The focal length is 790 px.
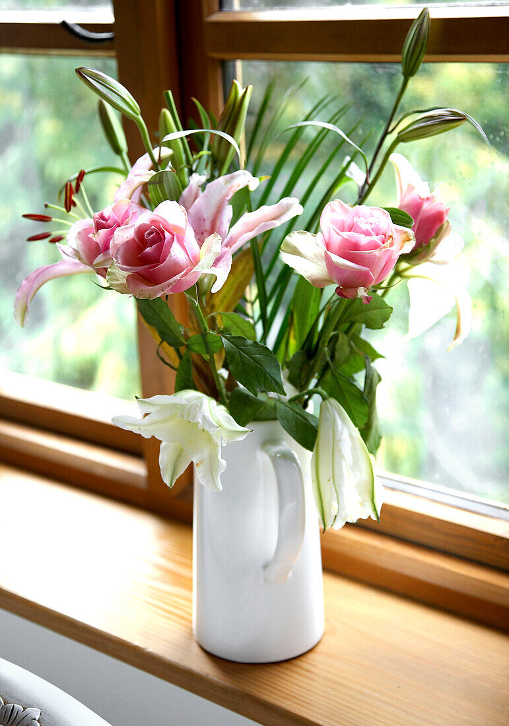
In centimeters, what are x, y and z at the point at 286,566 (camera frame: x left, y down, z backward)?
(-3, 18, -69)

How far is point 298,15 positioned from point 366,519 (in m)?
0.55

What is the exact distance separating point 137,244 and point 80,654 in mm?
554

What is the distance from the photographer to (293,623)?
0.74 m

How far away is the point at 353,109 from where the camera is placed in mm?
823

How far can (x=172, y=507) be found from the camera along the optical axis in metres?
1.05

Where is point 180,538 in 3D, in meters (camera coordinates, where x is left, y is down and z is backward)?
(0.09, 0.22, -1.01)

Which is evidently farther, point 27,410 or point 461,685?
point 27,410

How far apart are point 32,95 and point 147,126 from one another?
0.32 meters

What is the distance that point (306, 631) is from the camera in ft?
2.48

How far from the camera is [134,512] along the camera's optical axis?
1.08 metres

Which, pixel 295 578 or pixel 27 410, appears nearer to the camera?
pixel 295 578

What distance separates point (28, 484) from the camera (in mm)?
1158

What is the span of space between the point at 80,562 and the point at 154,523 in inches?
4.6

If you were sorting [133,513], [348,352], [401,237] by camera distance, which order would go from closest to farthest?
[401,237] → [348,352] → [133,513]

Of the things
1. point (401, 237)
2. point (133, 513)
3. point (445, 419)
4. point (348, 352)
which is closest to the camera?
point (401, 237)

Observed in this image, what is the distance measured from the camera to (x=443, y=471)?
88 cm

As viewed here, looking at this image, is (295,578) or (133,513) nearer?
(295,578)

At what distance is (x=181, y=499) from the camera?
1.03 m

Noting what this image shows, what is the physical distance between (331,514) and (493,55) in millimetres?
424

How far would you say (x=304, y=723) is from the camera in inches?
27.8

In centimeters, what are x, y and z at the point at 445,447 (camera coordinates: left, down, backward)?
(-21, 9, -87)

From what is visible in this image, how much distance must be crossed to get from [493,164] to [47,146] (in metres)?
0.65
